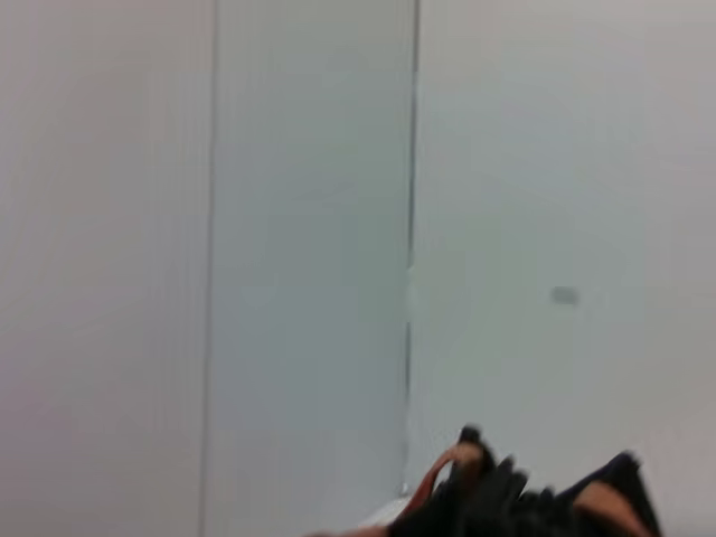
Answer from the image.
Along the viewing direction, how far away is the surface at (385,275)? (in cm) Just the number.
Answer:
83.2
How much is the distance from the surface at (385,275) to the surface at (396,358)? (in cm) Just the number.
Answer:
11.1
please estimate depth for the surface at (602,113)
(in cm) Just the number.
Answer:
77.5
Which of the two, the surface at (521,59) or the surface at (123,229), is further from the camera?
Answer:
surface at (521,59)
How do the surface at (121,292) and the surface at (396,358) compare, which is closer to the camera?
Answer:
surface at (121,292)
